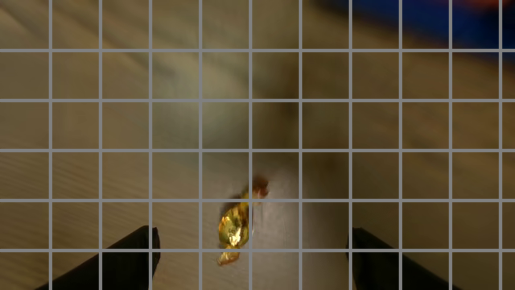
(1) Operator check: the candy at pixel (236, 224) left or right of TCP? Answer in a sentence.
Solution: To center on the candy at pixel (236, 224), the arm must translate left.
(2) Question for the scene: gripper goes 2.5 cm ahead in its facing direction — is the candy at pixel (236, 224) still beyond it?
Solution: Yes.
